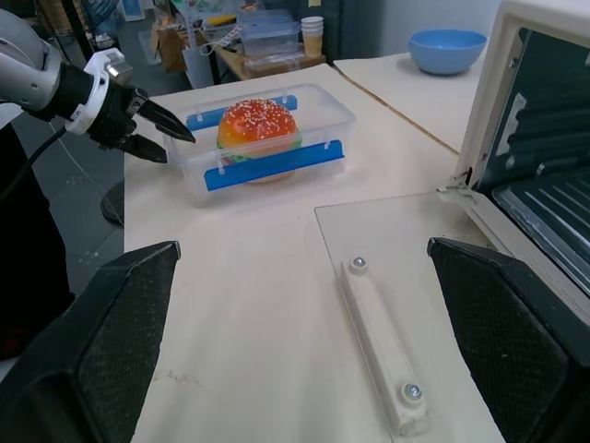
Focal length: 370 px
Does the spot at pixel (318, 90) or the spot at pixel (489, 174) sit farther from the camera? The spot at pixel (318, 90)
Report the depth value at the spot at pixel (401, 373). ~22.1 cm
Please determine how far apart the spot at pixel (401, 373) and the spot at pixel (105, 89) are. ~33.8 cm
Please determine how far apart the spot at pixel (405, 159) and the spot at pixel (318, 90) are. ~13.9 cm
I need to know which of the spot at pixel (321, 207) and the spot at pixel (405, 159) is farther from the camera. The spot at pixel (405, 159)
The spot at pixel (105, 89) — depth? ~33.2 cm
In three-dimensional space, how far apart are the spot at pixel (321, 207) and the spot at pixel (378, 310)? ~14.7 cm
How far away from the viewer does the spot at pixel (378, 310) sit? ~25.4 cm
